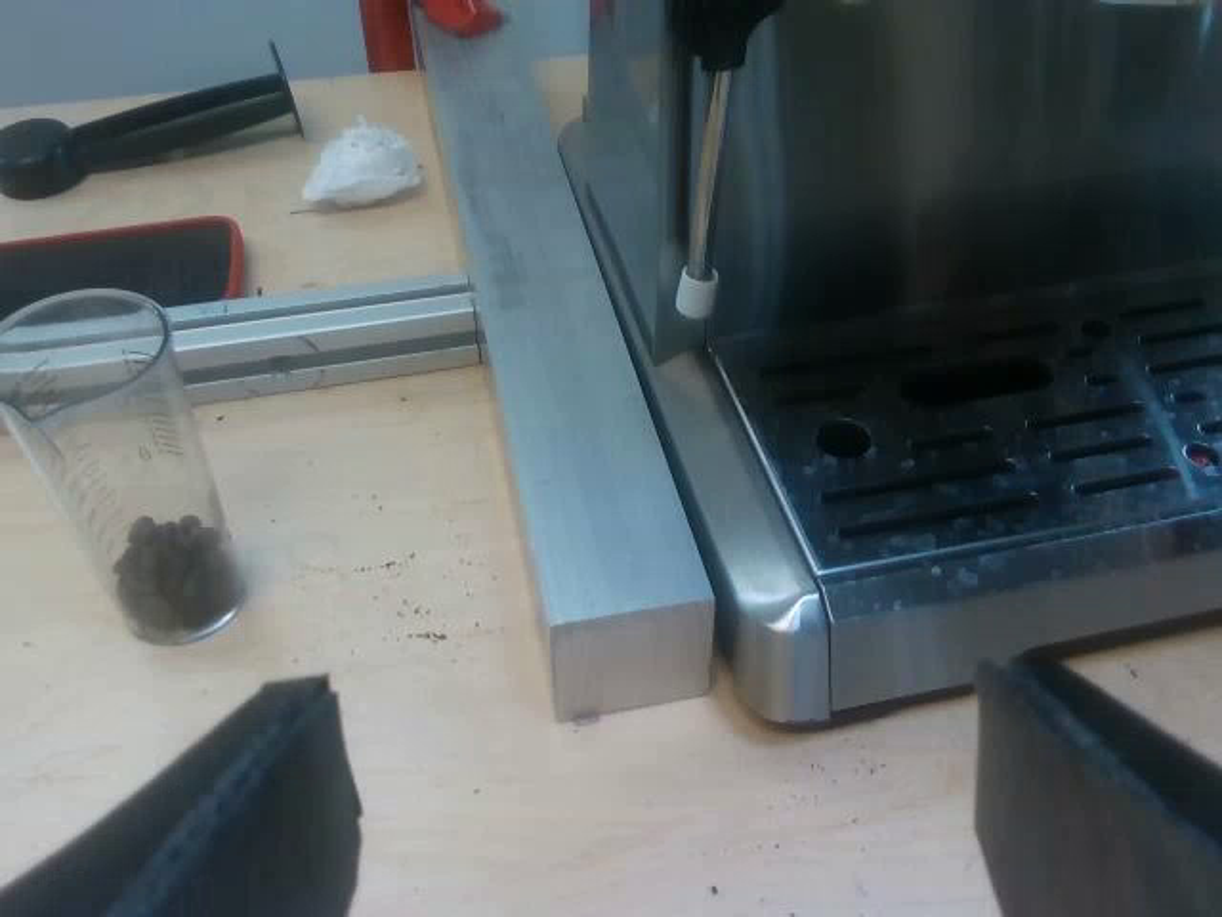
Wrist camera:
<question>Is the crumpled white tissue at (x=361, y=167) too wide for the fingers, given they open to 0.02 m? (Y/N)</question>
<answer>Y</answer>
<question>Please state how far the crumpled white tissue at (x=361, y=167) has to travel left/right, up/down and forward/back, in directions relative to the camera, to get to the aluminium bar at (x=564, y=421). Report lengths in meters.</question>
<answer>Right 0.105 m / down 0.131 m / back 0.162 m</answer>
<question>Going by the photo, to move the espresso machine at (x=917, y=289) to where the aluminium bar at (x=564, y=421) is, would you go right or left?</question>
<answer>Left</answer>
